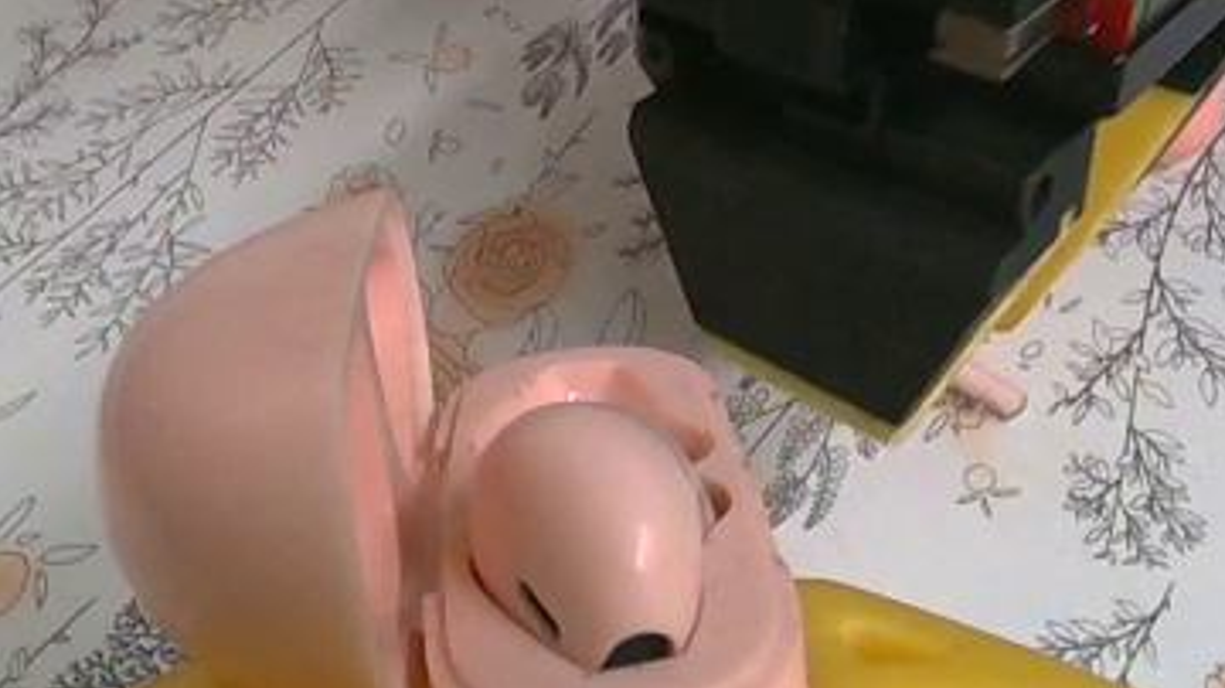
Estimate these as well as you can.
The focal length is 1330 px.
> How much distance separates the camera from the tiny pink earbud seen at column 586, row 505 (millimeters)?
67
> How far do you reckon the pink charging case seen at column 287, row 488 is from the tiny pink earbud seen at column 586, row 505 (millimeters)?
15
